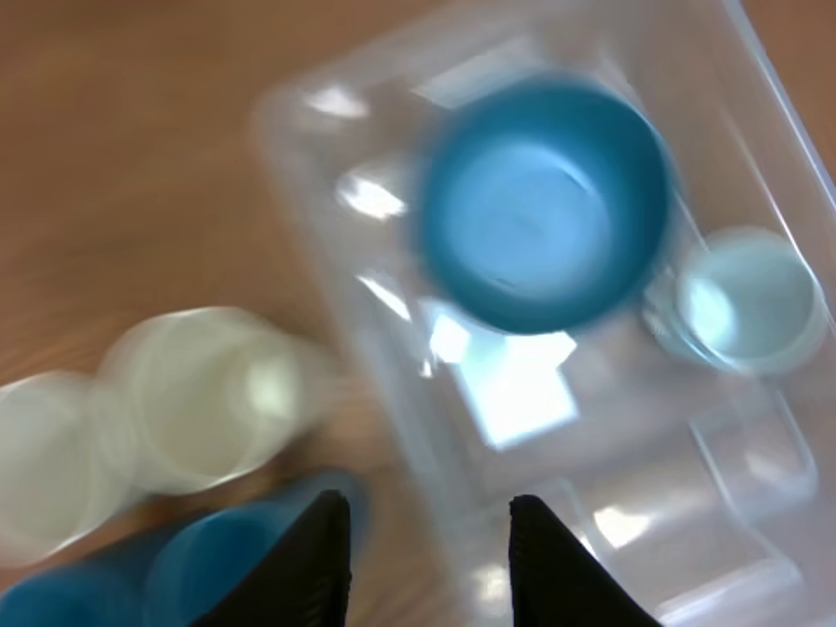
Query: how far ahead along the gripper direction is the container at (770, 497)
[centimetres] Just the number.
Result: 24.8
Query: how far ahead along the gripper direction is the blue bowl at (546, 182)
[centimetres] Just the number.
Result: 34.5
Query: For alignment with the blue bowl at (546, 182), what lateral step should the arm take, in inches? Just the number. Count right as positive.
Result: 3.2
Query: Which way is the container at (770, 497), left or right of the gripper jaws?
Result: right
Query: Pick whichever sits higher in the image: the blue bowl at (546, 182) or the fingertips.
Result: the blue bowl at (546, 182)
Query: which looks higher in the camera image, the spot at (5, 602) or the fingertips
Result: the fingertips
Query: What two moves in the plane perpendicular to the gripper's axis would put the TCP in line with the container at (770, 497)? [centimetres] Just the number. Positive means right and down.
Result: (25.2, 23.5)
